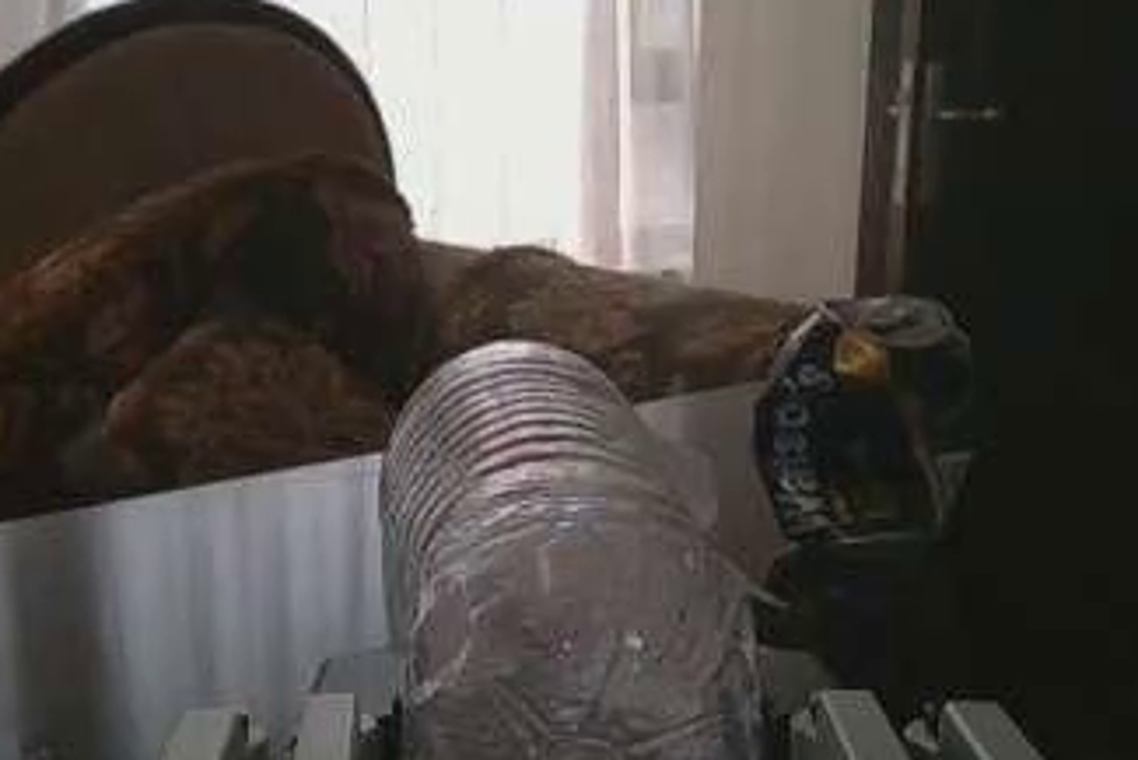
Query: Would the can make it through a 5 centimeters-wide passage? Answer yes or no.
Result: No
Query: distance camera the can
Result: 54 centimeters
